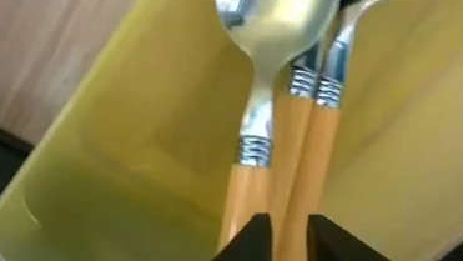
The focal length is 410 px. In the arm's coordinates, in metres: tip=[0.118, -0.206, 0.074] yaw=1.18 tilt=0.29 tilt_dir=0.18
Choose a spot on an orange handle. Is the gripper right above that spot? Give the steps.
Orange handle: pixel (247, 185)
Spot straight below the gripper: (273, 179)
Error right in the picture ≈ -0.009 m
Error up in the picture ≈ 0.000 m
Picture right, in the arm's axes = (cos(yaw), sin(yaw)) = (cos(1.18), sin(1.18)) = (0.381, 0.925)
Picture up, in the arm's axes = (-sin(yaw), cos(yaw)) = (-0.925, 0.381)
Move = error right × picture right + error up × picture up = -0.009 × (0.381, 0.925) + 0.000 × (-0.925, 0.381) = (-0.003, -0.008) m
Goal = tip + move = (0.118, -0.206) + (-0.003, -0.008) = (0.115, -0.214) m
Distance to move = √((-0.003)² + (-0.008)²) = 0.009 m
Lined up (within 0.02 m)? 0.009 < 0.02, so yes
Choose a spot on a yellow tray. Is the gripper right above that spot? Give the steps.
Yellow tray: pixel (104, 220)
Spot straight below the gripper: (273, 179)
Error right in the picture ≈ -0.064 m
Error up in the picture ≈ -0.036 m
Picture right, in the arm's axes = (cos(yaw), sin(yaw)) = (cos(1.18), sin(1.18)) = (0.381, 0.925)
Picture up, in the arm's axes = (-sin(yaw), cos(yaw)) = (-0.925, 0.381)
Move = error right × picture right + error up × picture up = -0.064 × (0.381, 0.925) + (-0.036) × (-0.925, 0.381) = (0.009, -0.073) m
Goal = tip + move = (0.118, -0.206) + (0.009, -0.073) = (0.127, -0.279) m
Distance to move = √(0.009² + (-0.073)²) = 0.074 m
Lined up (within 0.02 m)? 0.074 ≥ 0.02, so no
